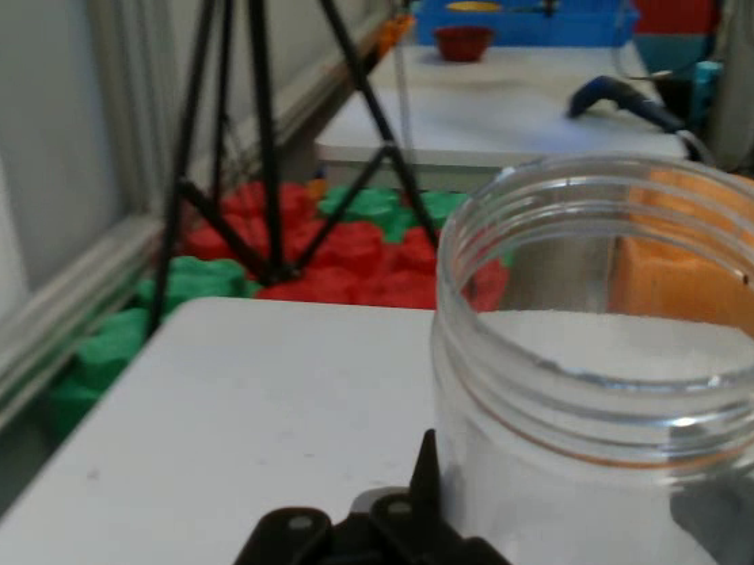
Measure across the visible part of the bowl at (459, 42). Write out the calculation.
Physical size ≈ 12.1 cm
Opposite edges: (437, 44), (490, 44)
Size in pixels = 490 - 437 = 53 px
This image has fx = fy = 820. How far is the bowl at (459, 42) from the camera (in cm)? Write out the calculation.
Distance from the camera = focal length × physical size / size in pixels = 820 × 12.1 / 53 = 187.2 cm
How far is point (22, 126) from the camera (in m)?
0.881
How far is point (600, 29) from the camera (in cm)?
199.9
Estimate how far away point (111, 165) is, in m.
1.071
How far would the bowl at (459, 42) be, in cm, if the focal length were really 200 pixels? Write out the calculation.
Distance from the camera = focal length × physical size / size in pixels = 200 × 12.1 / 53 = 45.7 cm
